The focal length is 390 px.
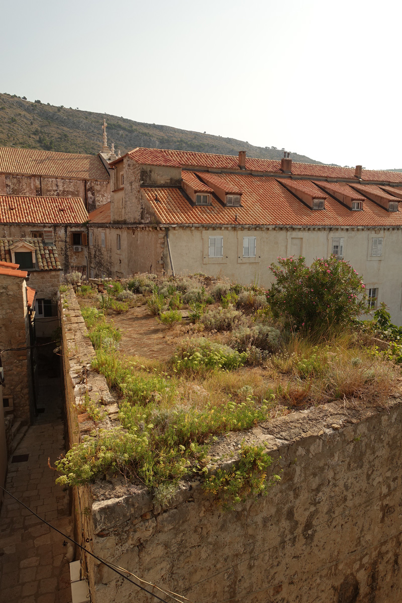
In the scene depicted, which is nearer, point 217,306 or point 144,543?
point 144,543

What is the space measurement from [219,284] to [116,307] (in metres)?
3.32

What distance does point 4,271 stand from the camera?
13.3 metres

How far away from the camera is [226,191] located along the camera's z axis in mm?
22109

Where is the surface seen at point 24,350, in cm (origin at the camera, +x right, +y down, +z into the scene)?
(-661, 183, 1446)

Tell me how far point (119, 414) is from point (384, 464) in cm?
337

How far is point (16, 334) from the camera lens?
46.1 feet

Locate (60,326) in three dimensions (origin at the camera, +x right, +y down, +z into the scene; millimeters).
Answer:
(-4830, 855, 13281)

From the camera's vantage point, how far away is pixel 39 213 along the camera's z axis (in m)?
28.9

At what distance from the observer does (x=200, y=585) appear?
3.50 metres

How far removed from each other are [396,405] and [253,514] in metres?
2.34

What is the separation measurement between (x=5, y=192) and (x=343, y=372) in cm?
3925

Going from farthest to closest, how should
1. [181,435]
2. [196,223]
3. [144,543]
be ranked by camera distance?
[196,223], [181,435], [144,543]

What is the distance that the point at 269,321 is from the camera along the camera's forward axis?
27.5 feet

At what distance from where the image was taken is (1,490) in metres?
10.7

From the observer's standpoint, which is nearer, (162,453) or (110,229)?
(162,453)

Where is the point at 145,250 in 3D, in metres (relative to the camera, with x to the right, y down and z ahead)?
(-3.05, -2.77, 21.22)

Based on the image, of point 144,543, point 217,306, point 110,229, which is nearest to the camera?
point 144,543

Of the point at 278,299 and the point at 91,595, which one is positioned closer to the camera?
the point at 91,595

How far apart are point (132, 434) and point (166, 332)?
16.1 feet

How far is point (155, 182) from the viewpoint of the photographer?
2247cm

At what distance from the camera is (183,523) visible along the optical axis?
3275mm

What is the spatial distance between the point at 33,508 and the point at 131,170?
18649mm
